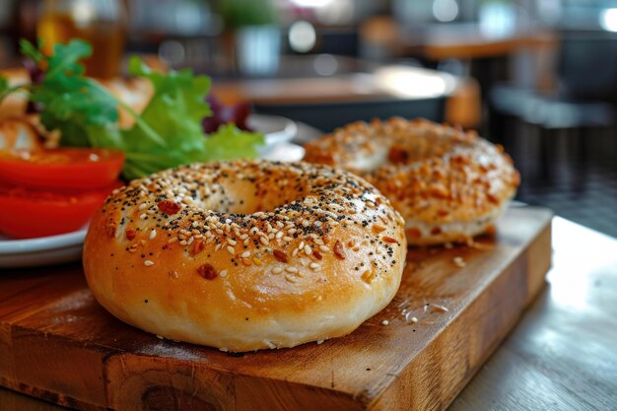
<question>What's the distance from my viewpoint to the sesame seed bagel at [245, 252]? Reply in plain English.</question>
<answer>37.7 centimetres, roughly.</answer>
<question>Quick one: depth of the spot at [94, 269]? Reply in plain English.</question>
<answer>Depth: 39.3 centimetres.</answer>
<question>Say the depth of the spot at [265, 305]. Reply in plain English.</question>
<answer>Maybe 37.1 centimetres.</answer>
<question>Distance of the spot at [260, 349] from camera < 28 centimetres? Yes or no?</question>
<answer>no</answer>
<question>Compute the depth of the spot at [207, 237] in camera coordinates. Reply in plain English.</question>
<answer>It's roughly 38.3 centimetres from the lens.</answer>
